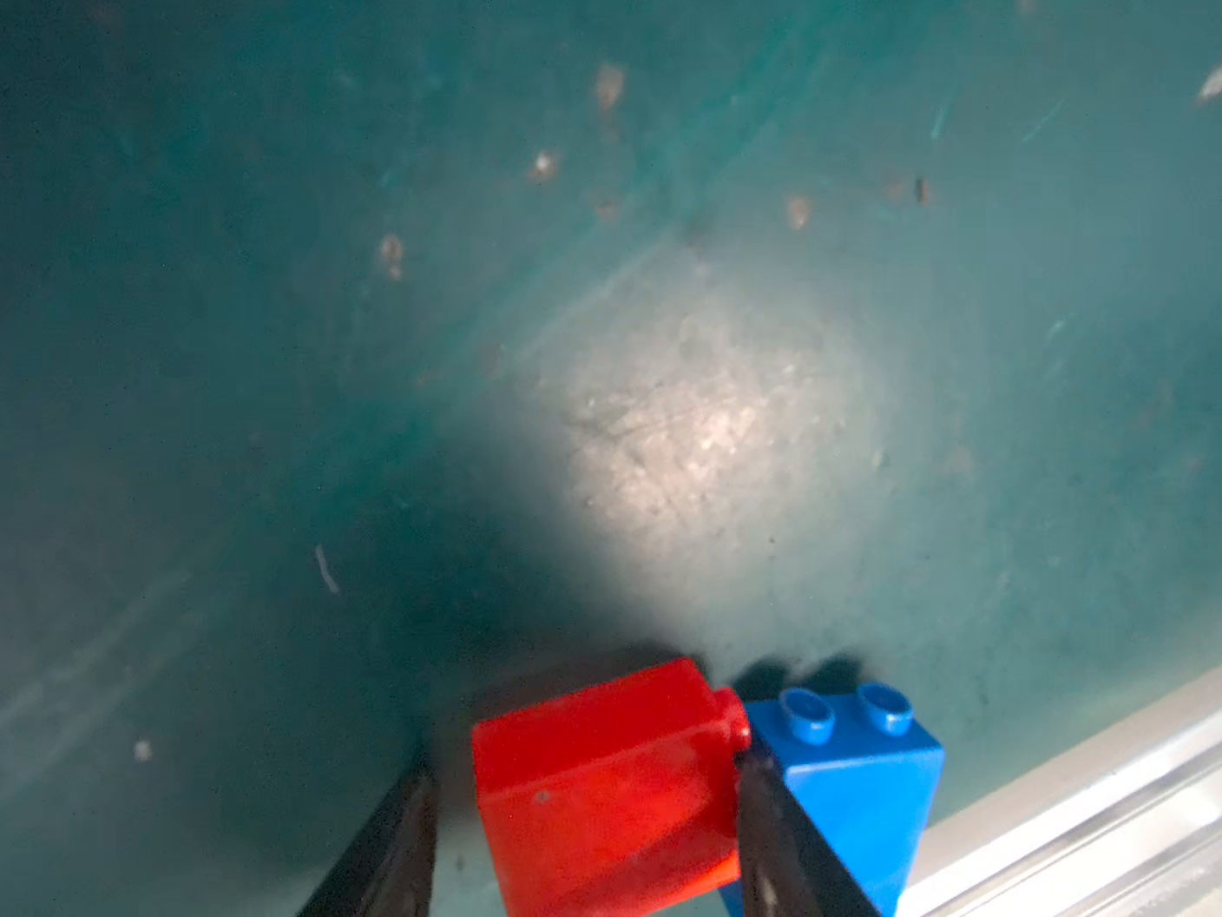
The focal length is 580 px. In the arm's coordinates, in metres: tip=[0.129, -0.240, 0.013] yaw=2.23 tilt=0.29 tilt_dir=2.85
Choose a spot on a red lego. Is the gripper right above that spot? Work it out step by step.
Red lego: pixel (606, 770)
Where the gripper would land: (581, 773)
Gap right in the picture ~ 0.002 m
Gap up in the picture ~ 0.006 m
Picture right, in the arm's axes = (cos(yaw), sin(yaw)) = (cos(2.23), sin(2.23)) = (-0.612, 0.790)
Picture up, in the arm's axes = (-sin(yaw), cos(yaw)) = (-0.790, -0.612)
Move = gap right * picture right + gap up * picture up = 0.002 * (-0.612, 0.790) + 0.006 * (-0.790, -0.612) = (-0.006, -0.002) m
Target = tip + move = (0.129, -0.240) + (-0.006, -0.002) = (0.123, -0.242) m
Length of the move = sqrt((-0.006)**2 + (-0.002)**2) = 0.006 m
Lined up (within 0.02 m)? 0.006 < 0.02, so yes
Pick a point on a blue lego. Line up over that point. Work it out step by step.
Blue lego: pixel (854, 752)
Where the gripper would land: (581, 773)
Gap right in the picture ~ 0.046 m
Gap up in the picture ~ 0.000 m
Picture right, in the arm's axes = (cos(yaw), sin(yaw)) = (cos(2.23), sin(2.23)) = (-0.612, 0.790)
Picture up, in the arm's axes = (-sin(yaw), cos(yaw)) = (-0.790, -0.612)
Move = gap right * picture right + gap up * picture up = 0.046 * (-0.612, 0.790) + 0.000 * (-0.790, -0.612) = (-0.028, 0.036) m
Target = tip + move = (0.129, -0.240) + (-0.028, 0.036) = (0.101, -0.204) m
Length of the move = sqrt((-0.028)**2 + 0.036**2) = 0.046 m
Lined up before moving (within 0.02 m)? 0.046 >= 0.02, so no
